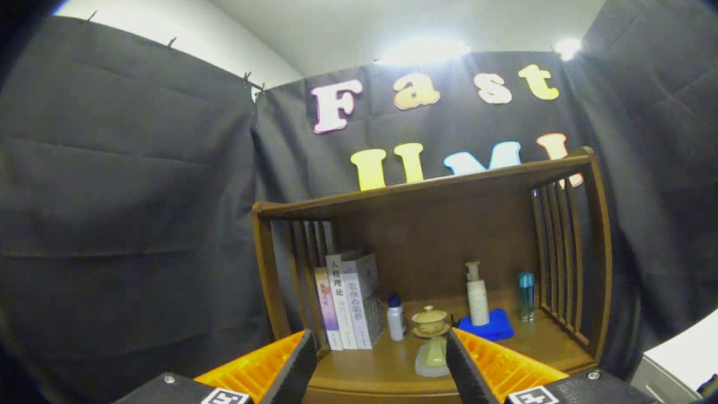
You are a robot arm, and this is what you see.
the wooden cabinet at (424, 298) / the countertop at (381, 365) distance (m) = 0.27
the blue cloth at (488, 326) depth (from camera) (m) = 0.54
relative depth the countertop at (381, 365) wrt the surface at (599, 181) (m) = 0.18
